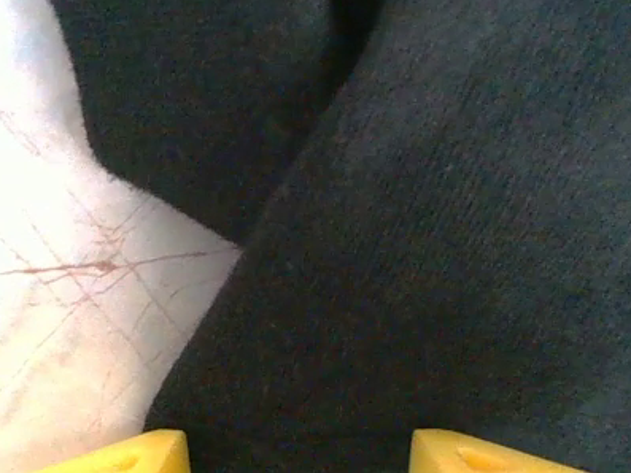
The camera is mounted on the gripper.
> Compute the depth of the surface at x=99, y=432 in camera coordinates. Report lengths in m.
Approximately 0.09 m.
> Quick sanity check: the surface at x=140, y=294 more than 0.035 m out from the camera?
Yes.
> how far is it the surface at x=99, y=432 to the surface at x=140, y=294
Report lengths in m.
Approximately 0.02 m.
